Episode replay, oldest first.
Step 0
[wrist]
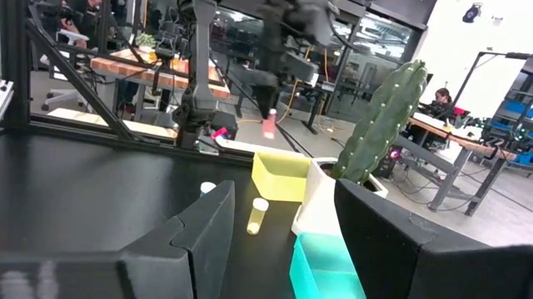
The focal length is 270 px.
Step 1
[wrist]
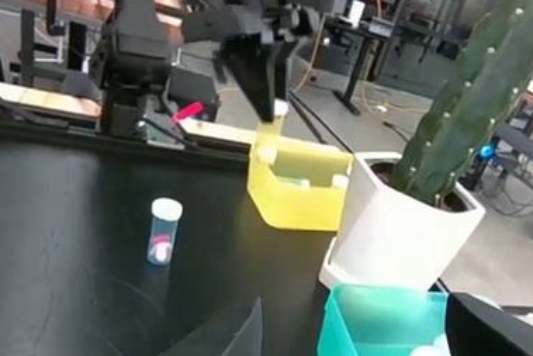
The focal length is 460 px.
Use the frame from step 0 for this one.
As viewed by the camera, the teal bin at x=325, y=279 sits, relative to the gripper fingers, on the right.
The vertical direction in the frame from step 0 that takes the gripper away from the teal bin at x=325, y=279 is up.
